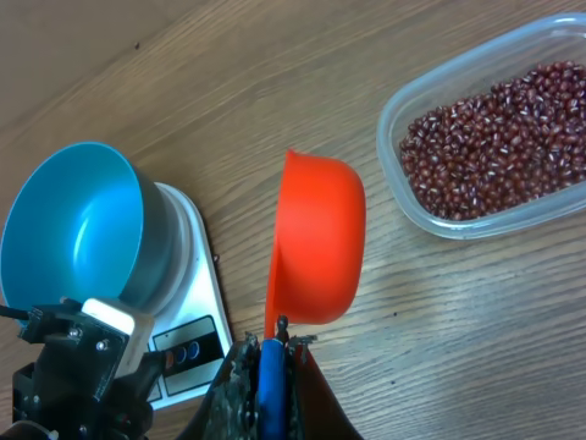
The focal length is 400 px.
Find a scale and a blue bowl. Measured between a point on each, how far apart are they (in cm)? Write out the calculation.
Scale: at (192, 335), depth ≈ 35.7 cm
Blue bowl: at (86, 249), depth ≈ 40.5 cm
Offset in the image plane ≈ 14.1 cm
Depth offset = 40.5 - 35.7 = 4.8 cm
Distance = √(offset in the image plane² + depth offset²) = √(14.1² + 4.8²) = 14.9 cm
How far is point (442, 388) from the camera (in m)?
0.290
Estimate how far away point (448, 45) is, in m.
0.352
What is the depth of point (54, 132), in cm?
54.3
